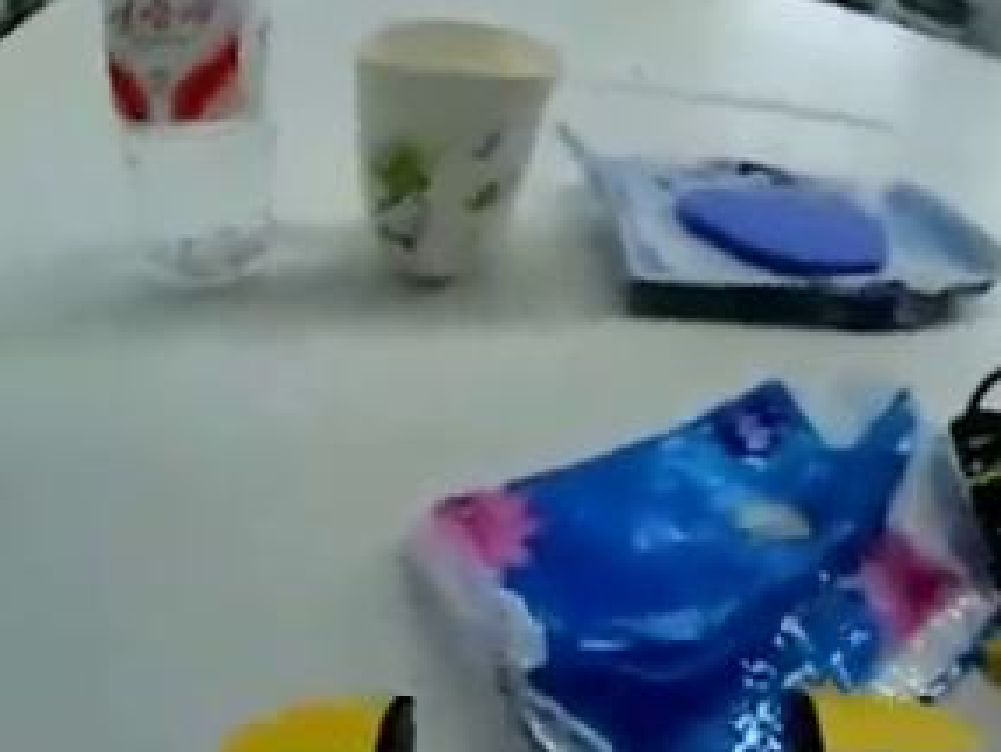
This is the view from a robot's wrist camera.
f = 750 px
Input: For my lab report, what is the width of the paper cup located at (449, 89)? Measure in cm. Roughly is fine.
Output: 6 cm
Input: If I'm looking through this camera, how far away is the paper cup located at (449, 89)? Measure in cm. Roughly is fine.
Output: 21 cm
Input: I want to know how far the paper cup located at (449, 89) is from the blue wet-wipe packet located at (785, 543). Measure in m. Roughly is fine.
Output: 0.16 m
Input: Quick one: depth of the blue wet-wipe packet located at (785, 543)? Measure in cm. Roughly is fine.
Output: 17 cm
